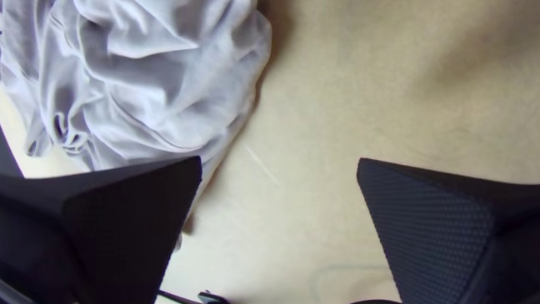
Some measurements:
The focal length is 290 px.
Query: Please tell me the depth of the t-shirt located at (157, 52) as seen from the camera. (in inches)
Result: 5.1 inches or so.
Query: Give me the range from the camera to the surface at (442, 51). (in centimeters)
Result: About 10.6 centimeters.
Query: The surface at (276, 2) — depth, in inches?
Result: Approximately 4.8 inches.
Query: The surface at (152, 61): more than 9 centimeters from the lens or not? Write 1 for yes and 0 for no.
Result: 1
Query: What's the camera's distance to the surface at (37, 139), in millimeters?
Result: Somewhere near 241 millimeters.
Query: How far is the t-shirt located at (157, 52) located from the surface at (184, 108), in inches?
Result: Straight line: 1.4 inches.
